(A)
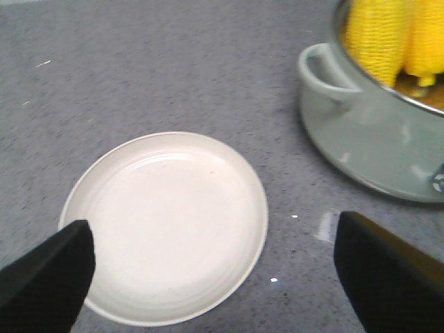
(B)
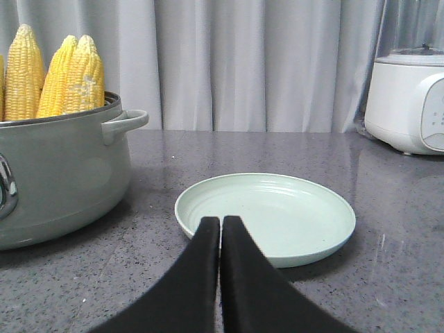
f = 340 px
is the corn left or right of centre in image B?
left
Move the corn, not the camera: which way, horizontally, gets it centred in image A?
left
